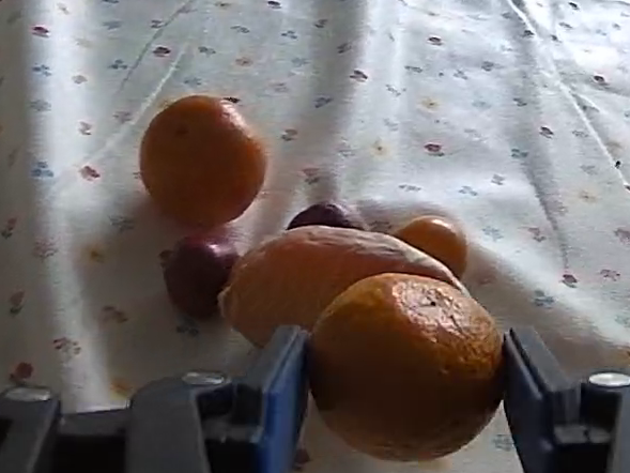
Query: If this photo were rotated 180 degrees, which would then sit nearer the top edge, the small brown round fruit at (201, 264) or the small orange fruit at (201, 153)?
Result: the small brown round fruit
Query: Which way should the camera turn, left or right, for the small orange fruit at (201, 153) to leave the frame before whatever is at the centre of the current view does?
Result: right
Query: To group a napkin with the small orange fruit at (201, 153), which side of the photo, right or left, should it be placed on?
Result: left
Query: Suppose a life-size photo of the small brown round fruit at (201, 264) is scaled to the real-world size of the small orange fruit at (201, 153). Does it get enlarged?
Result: yes
